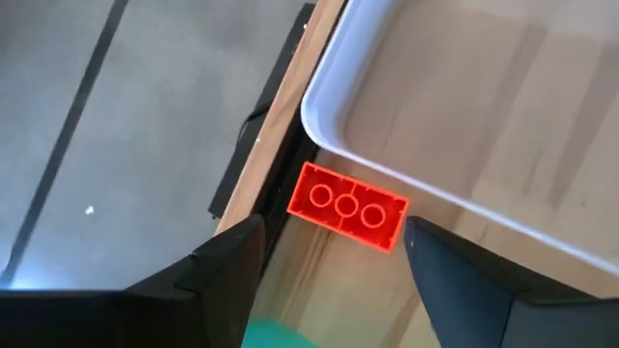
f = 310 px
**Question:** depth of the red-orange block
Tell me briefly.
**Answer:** That's 17.6 cm.

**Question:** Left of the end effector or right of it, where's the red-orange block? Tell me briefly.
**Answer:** Easy: right.

